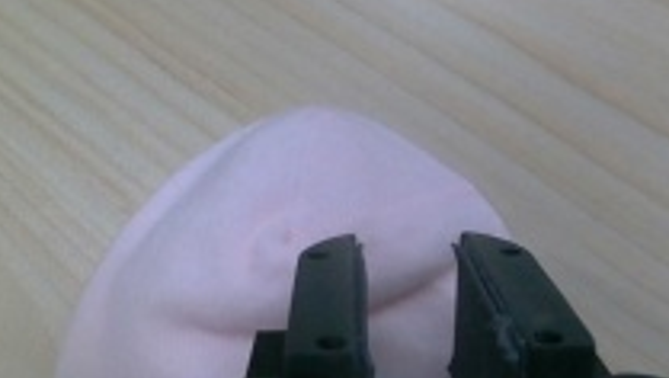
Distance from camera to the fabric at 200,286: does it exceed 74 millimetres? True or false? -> true
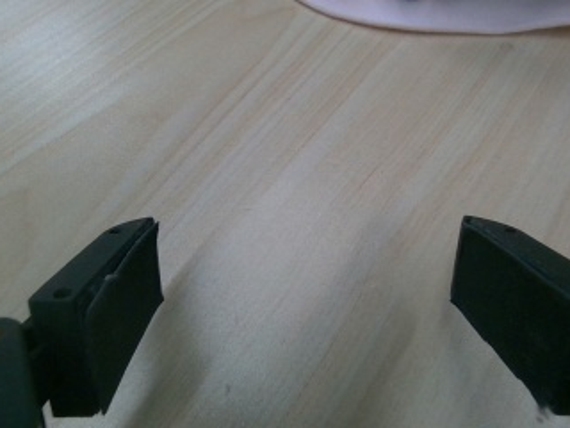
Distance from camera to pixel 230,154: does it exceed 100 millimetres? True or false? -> true
